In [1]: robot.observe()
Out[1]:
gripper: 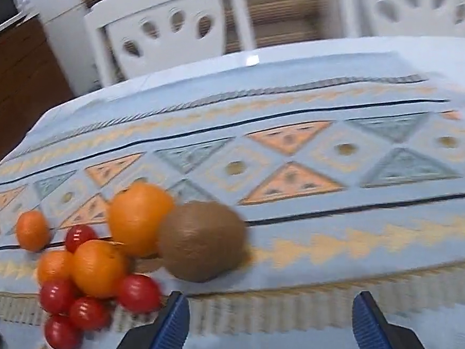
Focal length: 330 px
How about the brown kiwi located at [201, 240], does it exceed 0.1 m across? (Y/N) N
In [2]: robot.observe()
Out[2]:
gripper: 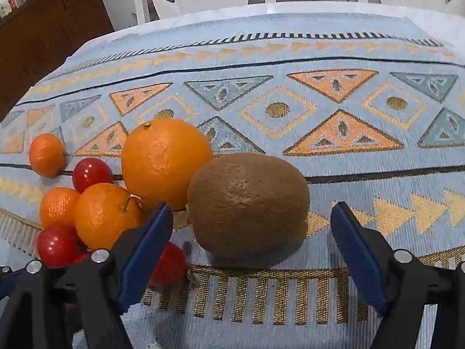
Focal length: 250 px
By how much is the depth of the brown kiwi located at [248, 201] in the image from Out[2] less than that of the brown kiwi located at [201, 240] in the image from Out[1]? 0.094 m
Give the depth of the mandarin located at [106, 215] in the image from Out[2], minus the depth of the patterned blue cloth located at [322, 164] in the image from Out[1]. -0.159 m
